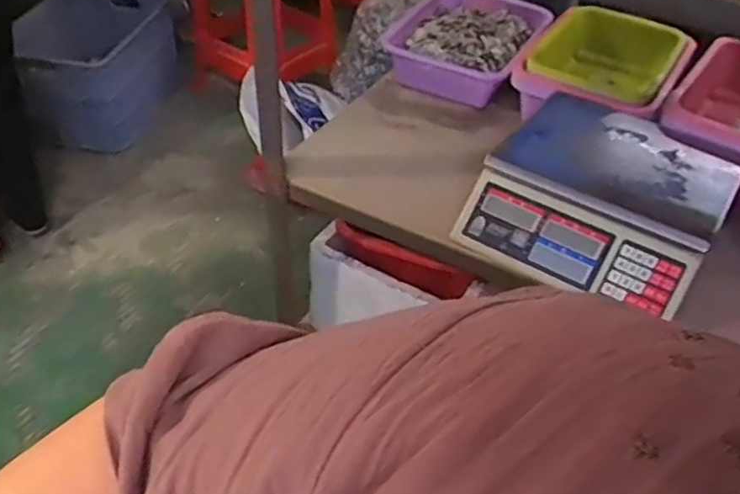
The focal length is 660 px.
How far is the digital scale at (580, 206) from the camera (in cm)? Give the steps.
Endpoints: (485, 156), (700, 264)
True span ≈ 32.7 cm
Apparent span = √((700 − 485)² + (264 − 156)²) = 241 px
Distance from the camera = focal length × true span / apparent span = 660 × 32.7 / 241 = 89.6 cm
